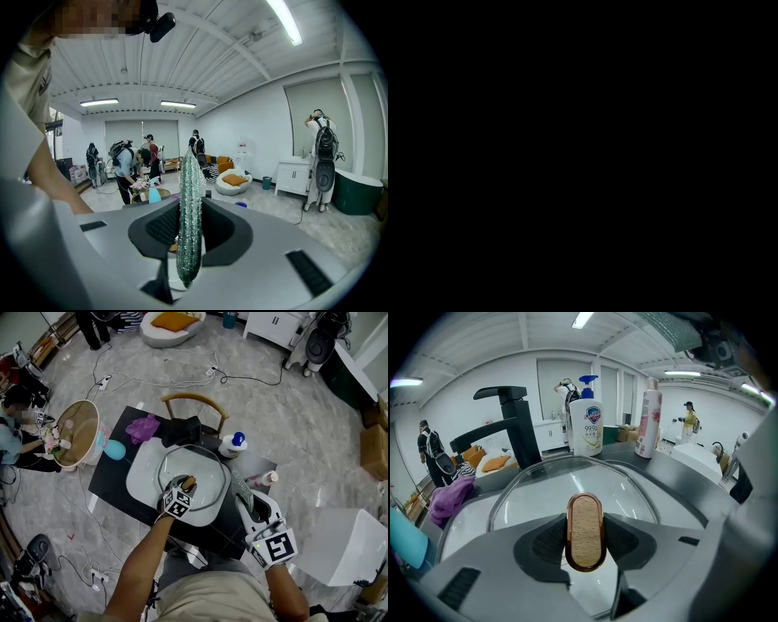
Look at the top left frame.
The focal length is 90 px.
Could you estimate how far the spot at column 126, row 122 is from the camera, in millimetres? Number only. 3545
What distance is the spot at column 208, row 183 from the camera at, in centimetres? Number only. 268.8
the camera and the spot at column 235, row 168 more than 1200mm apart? Yes
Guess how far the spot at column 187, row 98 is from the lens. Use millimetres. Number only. 3108
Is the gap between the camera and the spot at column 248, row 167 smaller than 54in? No
